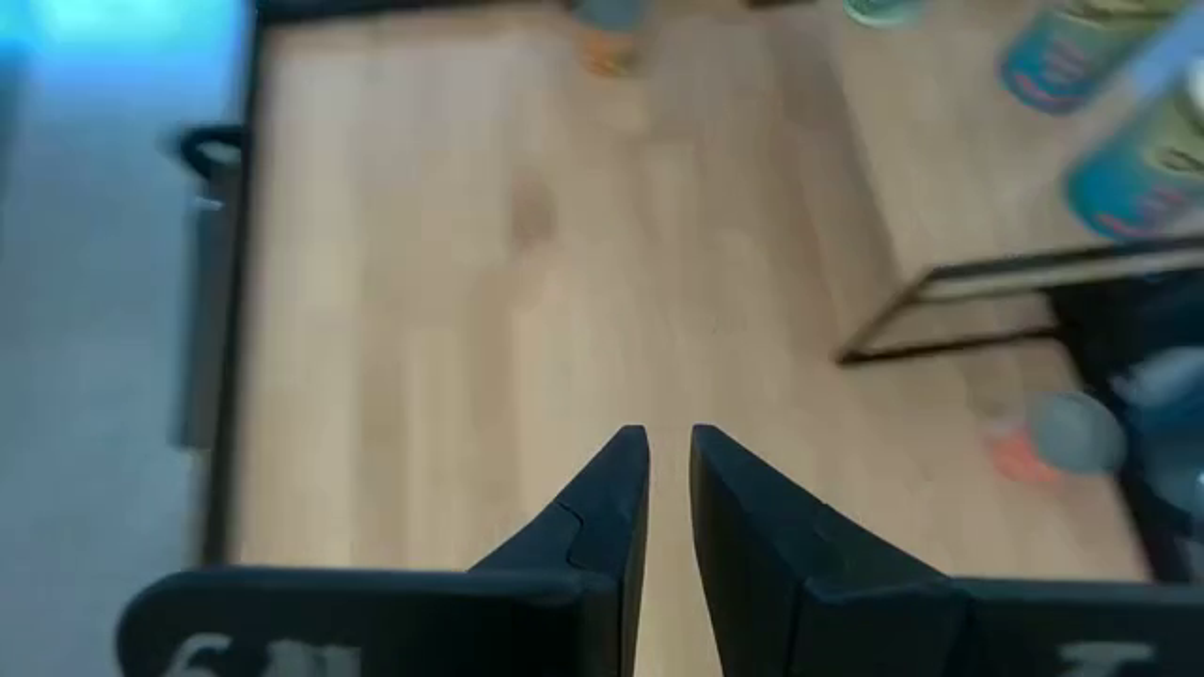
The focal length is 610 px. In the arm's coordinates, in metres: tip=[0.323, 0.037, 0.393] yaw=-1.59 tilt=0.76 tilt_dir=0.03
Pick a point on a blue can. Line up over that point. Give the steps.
Blue can: at (1135, 187)
Going straight down, the gripper lands at: (646, 574)
Offset right in the image ≈ 0.288 m
Offset up in the image ≈ 0.199 m
Image right, in the arm's axes = (cos(yaw), sin(yaw)) = (cos(-1.59), sin(-1.59)) = (-0.019, -1.000)
Image up, in the arm's axes = (-sin(yaw), cos(yaw)) = (1.000, -0.019)
Move = offset right × image right + offset up × image up = 0.288 × (-0.019, -1.000) + 0.199 × (1.000, -0.019) = (0.194, -0.292) m
Target = tip + move = (0.323, 0.037) + (0.194, -0.292) = (0.517, -0.255) m
Length of the move = √(0.194² + (-0.292)²) = 0.351 m
Already lined up (within 0.02 m)? 0.351 ≥ 0.02, so no
